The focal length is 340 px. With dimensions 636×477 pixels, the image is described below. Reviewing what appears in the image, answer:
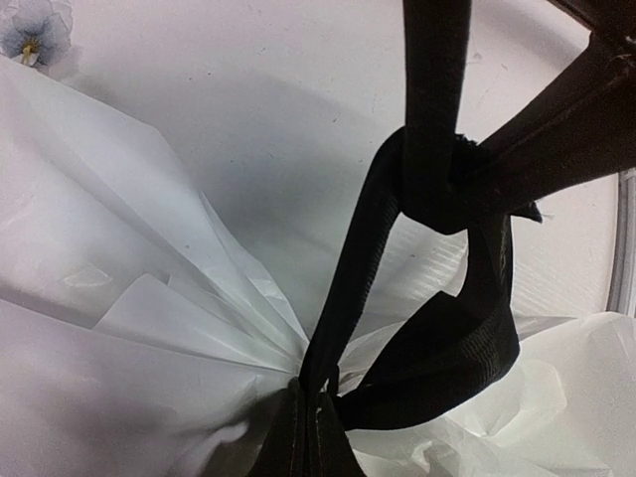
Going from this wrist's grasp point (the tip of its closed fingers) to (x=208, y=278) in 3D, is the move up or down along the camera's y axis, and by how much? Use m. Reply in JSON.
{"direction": "up", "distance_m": 0.030}

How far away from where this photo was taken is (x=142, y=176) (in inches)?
6.31

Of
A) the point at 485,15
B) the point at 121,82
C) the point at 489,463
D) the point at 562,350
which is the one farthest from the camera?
the point at 485,15

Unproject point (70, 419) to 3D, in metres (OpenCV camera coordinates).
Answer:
(-0.119, 0.093, 0.121)

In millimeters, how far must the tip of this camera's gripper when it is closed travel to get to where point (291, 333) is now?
51

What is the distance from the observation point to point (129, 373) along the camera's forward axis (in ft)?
0.449

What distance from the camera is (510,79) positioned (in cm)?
21.6

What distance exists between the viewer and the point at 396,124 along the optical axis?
194mm

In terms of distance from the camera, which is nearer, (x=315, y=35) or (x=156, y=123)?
(x=156, y=123)

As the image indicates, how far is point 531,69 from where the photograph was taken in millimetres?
223

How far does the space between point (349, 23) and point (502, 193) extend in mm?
221

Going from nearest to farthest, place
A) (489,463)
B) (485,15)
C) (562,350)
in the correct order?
(489,463) → (562,350) → (485,15)

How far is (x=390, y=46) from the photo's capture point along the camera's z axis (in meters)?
0.216

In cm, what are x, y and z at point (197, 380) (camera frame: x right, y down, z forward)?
(-5.0, 6.6, 13.7)

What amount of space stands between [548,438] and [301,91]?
0.255 meters

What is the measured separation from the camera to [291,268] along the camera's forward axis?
16.6 centimetres

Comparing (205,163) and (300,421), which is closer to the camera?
(300,421)

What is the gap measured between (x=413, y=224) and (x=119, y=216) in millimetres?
155

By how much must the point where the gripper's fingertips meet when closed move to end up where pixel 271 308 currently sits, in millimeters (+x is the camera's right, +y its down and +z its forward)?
(-17, -18, 53)

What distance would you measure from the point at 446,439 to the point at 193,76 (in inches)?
10.13

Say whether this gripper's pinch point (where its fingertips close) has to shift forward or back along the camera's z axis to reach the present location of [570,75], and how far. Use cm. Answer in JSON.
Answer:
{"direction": "back", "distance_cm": 3.7}

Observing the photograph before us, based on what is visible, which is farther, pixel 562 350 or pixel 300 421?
pixel 562 350

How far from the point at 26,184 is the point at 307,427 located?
0.200 metres

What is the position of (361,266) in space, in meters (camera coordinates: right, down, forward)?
(0.013, 0.009, 0.084)

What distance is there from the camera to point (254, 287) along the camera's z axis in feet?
0.490

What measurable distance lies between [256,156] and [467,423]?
0.180 meters

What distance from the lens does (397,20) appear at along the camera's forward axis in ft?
0.746
